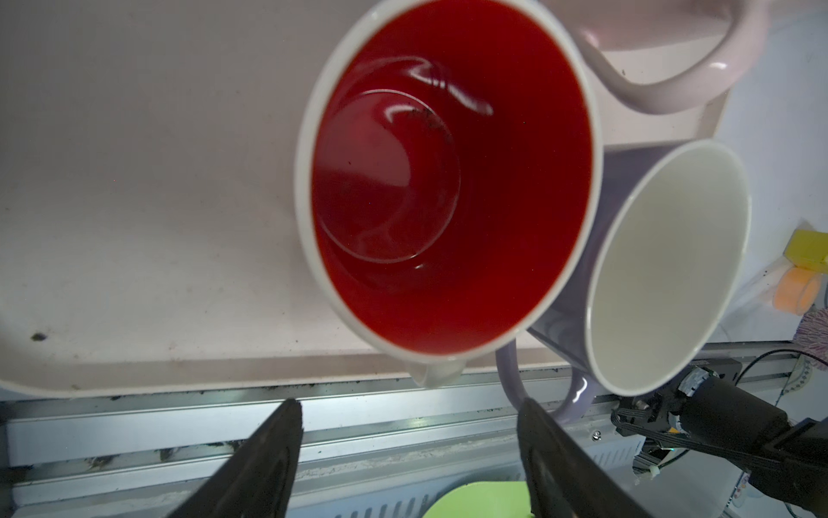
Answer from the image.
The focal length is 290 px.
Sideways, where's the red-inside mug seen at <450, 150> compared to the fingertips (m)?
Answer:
0.020 m right
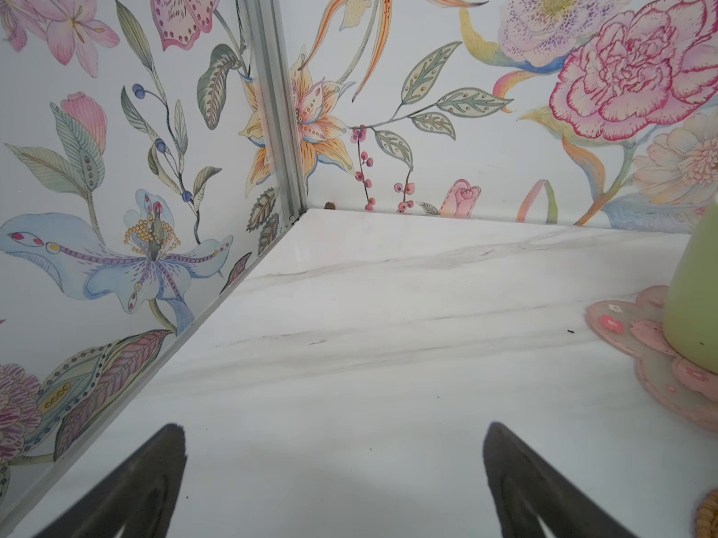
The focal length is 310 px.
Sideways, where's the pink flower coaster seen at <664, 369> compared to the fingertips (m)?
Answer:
0.239 m right
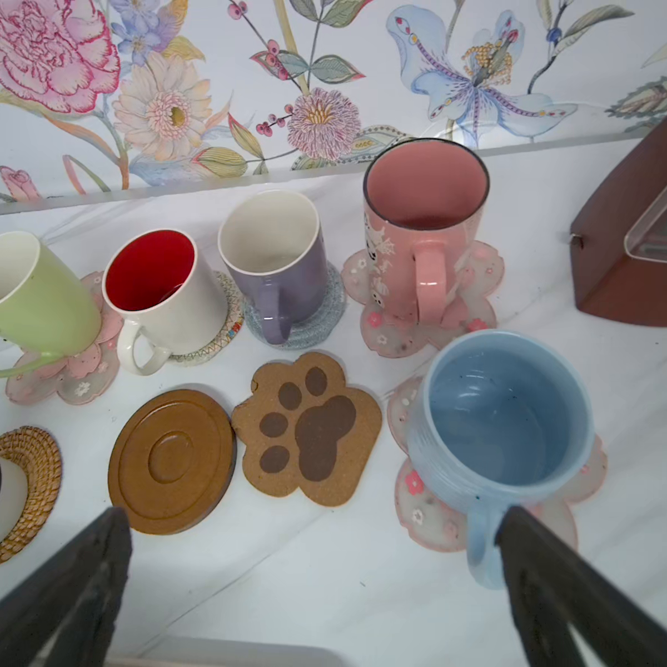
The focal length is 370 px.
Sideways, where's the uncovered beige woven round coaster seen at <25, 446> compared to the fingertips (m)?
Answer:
0.260 m left
